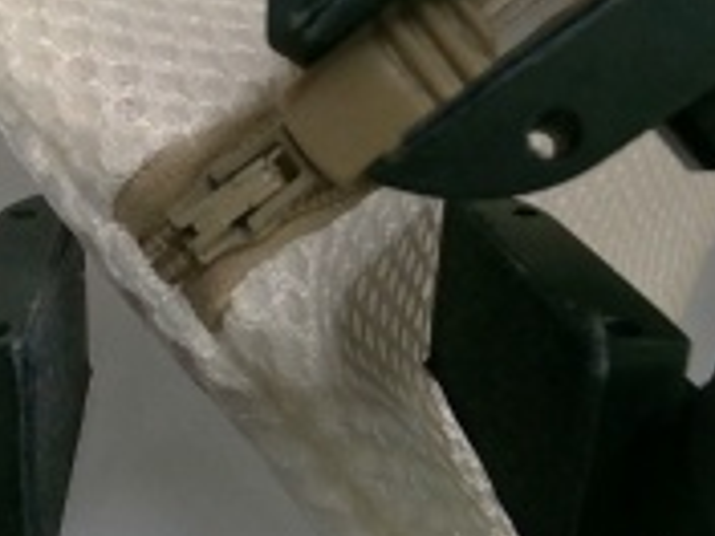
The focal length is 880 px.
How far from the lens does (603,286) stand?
0.075m

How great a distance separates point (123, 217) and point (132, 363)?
5.7 centimetres

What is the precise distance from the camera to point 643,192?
184 millimetres

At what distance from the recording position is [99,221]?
0.227ft

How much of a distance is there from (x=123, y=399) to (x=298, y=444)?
0.155ft

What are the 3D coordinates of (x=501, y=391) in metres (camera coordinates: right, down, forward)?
(0.011, 0.010, 0.078)

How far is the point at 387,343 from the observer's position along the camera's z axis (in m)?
0.089

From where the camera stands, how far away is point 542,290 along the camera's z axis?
73mm

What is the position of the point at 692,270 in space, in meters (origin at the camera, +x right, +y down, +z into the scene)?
(0.070, 0.000, 0.208)

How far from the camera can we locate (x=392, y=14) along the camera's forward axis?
64mm

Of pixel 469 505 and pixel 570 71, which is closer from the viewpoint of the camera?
pixel 570 71

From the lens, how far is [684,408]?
2.67 inches

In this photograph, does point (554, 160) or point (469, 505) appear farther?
point (469, 505)

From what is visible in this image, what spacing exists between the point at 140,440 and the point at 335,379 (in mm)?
48

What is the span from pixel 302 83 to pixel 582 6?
0.065 ft

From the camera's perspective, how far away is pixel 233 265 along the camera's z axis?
0.067 m

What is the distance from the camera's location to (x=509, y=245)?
3.10 inches

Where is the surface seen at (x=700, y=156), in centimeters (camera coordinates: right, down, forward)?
(2.3, -0.8, 6.6)
